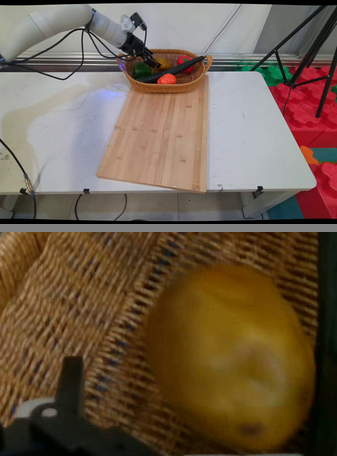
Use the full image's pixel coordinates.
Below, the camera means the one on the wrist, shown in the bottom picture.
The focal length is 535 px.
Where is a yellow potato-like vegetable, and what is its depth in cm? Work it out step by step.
Pixel: (231, 367)
Edges: (169, 284), (297, 430)
Size in the image = sqrt((297 - 169)**2 + (430 - 284)**2) = 194 px
Physical size ~ 8.0 cm
Depth = focal length * physical size / size in the image = 535 * 8.0 / 194 = 22.1 cm
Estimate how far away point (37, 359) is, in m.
0.262
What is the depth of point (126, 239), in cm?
30.0
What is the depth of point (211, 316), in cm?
21.7
